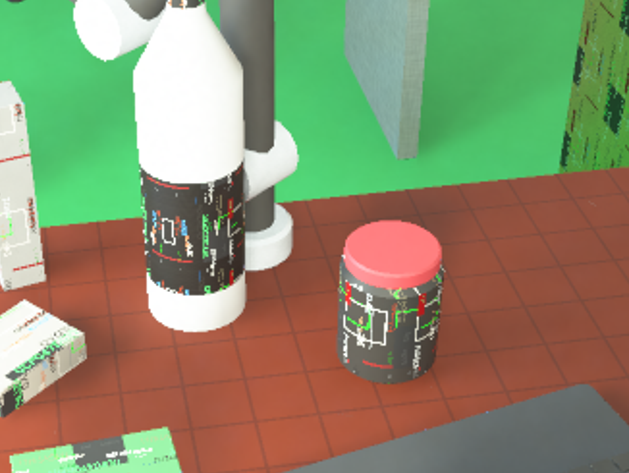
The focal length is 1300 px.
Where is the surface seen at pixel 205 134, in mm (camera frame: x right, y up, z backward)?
(-86, 81, -1028)

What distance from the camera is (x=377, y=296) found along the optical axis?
103.4 cm

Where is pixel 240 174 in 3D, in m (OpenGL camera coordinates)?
(-0.062, 0.051, -1.081)

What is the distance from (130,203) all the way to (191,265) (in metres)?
1.634

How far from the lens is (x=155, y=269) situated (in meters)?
1.120

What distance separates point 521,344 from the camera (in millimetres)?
1139

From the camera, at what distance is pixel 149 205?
108.4 centimetres

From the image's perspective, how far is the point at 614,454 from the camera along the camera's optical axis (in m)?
1.017

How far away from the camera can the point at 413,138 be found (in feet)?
9.306

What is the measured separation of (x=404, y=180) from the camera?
2798mm

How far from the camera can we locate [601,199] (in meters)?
1.325

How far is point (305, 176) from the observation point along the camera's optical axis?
280.4 cm

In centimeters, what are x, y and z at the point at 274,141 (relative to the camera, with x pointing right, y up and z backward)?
(-3.6, 8.5, -117.2)
